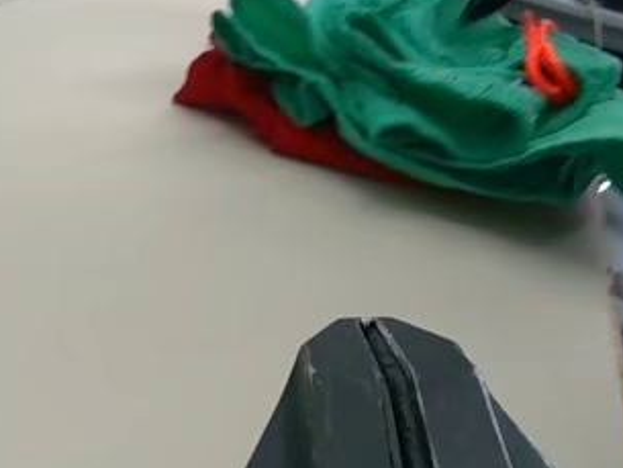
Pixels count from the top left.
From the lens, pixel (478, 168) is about 0.399 metres away.
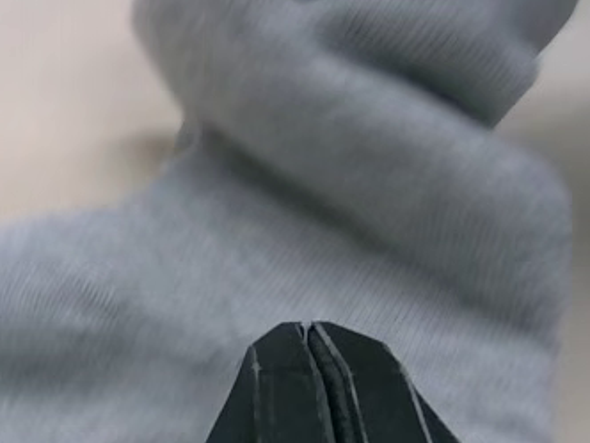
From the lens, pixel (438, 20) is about 0.125 metres away.
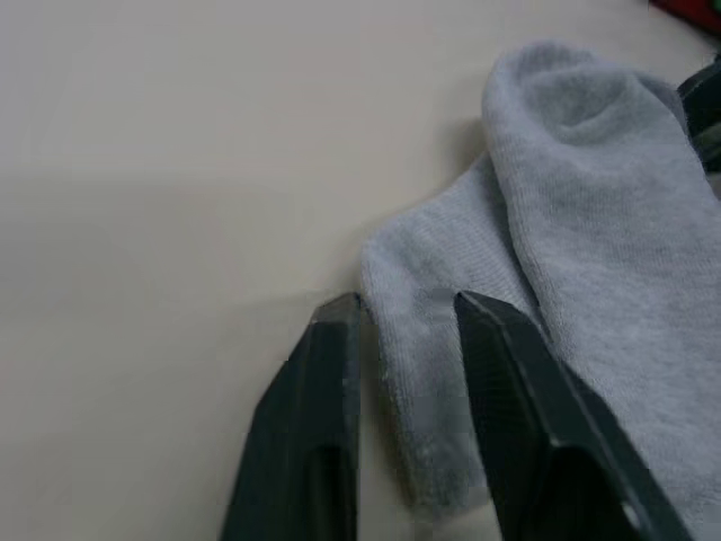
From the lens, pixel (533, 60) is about 0.152 metres away.
